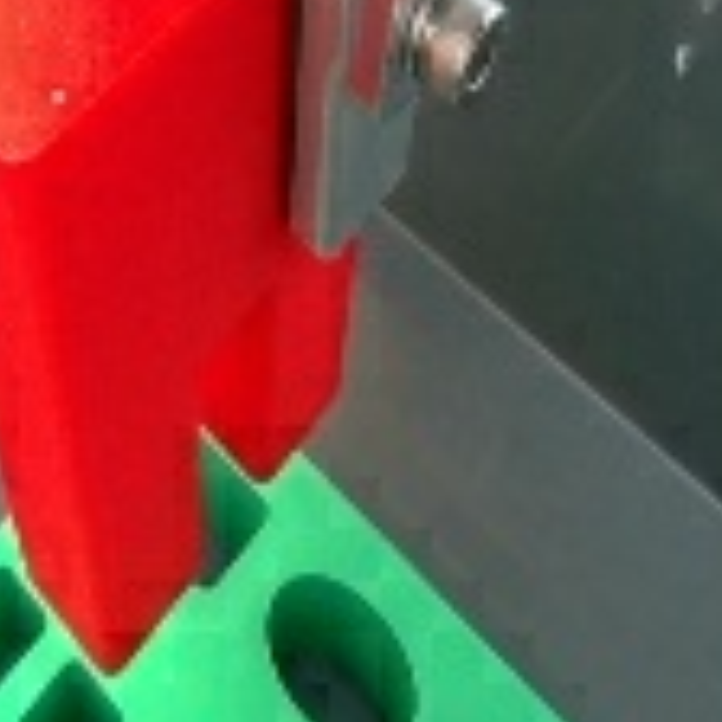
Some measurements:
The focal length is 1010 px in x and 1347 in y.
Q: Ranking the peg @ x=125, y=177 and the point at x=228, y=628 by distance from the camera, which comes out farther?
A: the point at x=228, y=628
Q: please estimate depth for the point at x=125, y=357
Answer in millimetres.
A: 131 millimetres
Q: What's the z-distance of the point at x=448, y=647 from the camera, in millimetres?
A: 346 millimetres
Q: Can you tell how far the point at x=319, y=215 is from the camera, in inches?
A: 5.3 inches
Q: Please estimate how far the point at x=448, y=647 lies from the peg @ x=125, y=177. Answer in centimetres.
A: 25.5 centimetres
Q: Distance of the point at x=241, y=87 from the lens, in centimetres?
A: 12.1 centimetres
